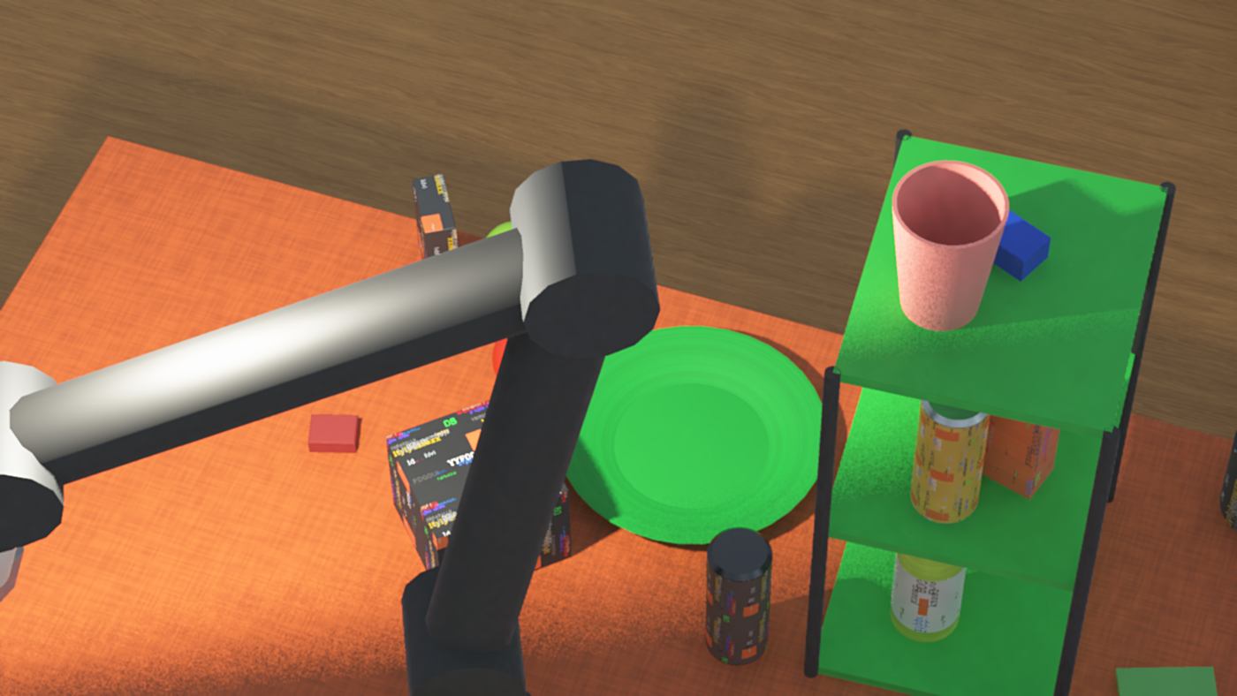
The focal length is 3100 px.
i need the depth for point (892, 677)
Use centimetres. No need to be exact. Answer in JSON.
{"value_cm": 257}
How far is the plate at (697, 435) away from the block at (333, 433) (centimetres)? No need to be exact. Answer in JSON.
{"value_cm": 32}
I'm trying to tell which is farther from the camera, the plate at (697, 435) or the can at (948, 462). Answer in JSON.
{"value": "plate"}
how far away is the block at (333, 433) from the camera in this shot
Use centimetres. No need to be exact. Answer in JSON.
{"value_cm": 272}
Compare point (875, 331) with point (589, 498): which one is closer to the camera? Answer in JSON.
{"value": "point (875, 331)"}
What's the depth to point (430, 453) (centimetres)? No need to be exact. Answer in JSON.
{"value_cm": 260}
Between point (616, 147) and point (642, 450), which is nearer the lens? Answer in JSON.
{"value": "point (642, 450)"}
